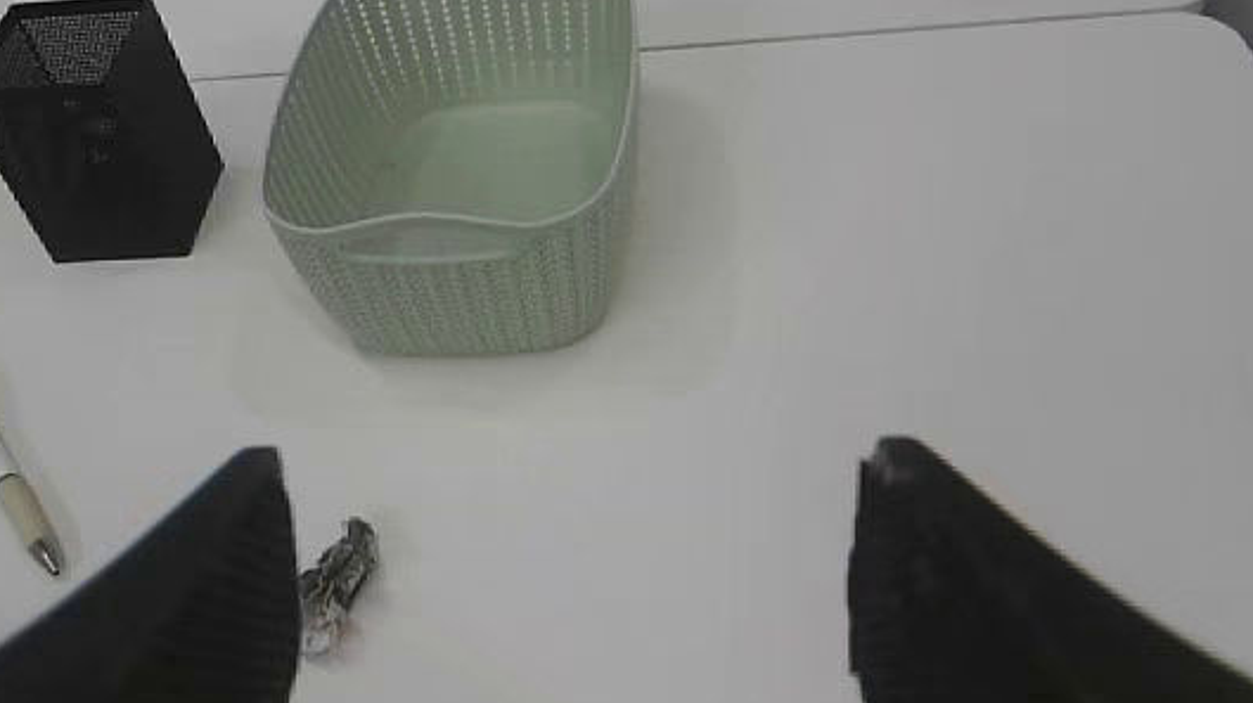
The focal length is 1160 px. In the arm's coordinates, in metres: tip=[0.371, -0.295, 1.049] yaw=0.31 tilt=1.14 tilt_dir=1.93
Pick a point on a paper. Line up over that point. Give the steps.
Paper: at (337, 581)
Where the gripper would land: below the image
Offset right in the image ≈ -0.107 m
Offset up in the image ≈ 0.122 m
Image right, in the arm's axes = (cos(yaw), sin(yaw)) = (cos(0.31), sin(0.31)) = (0.952, 0.305)
Image up, in the arm's axes = (-sin(yaw), cos(yaw)) = (-0.305, 0.952)
Move = offset right × image right + offset up × image up = -0.107 × (0.952, 0.305) + 0.122 × (-0.305, 0.952) = (-0.139, 0.084) m
New position = tip + move = (0.371, -0.295) + (-0.139, 0.084) = (0.232, -0.211) m
Length of the move = √((-0.139)² + 0.084²) = 0.162 m
Lined up already (within 0.02 m)? 0.162 ≥ 0.02, so no
